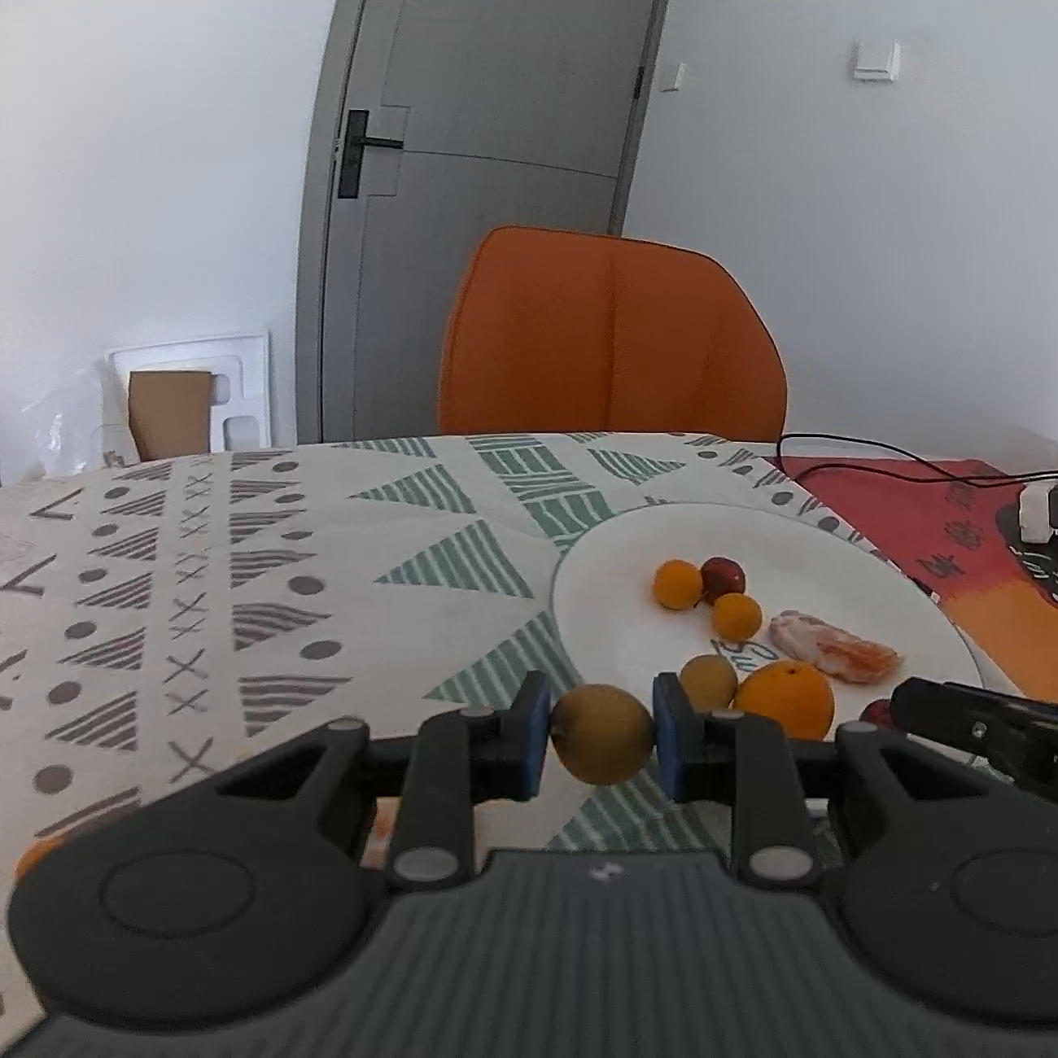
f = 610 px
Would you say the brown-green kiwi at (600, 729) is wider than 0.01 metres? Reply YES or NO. YES
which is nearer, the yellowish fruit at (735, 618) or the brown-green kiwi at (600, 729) the brown-green kiwi
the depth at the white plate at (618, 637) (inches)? 10.3 inches
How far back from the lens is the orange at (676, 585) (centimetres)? 29.5 centimetres
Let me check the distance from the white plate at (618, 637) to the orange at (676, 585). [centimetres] 5.0 centimetres
